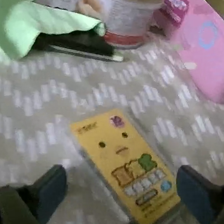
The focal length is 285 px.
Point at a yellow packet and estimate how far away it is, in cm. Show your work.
Position in the image: (124, 167)
Endpoints: (94, 115), (166, 216)
Apparent size = √((166 − 94)² + (216 − 115)²) = 124 px
Physical size ≈ 8.1 cm
Depth = focal length × physical size ÷ apparent size = 285 × 8.1 ÷ 124 = 18.6 cm
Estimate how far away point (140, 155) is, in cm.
18.3
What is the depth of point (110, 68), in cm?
24.5
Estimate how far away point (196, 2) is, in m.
0.28
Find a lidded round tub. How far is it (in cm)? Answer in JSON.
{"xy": [120, 11], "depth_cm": 24.2}
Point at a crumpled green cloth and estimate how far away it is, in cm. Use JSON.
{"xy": [12, 21], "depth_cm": 22.3}
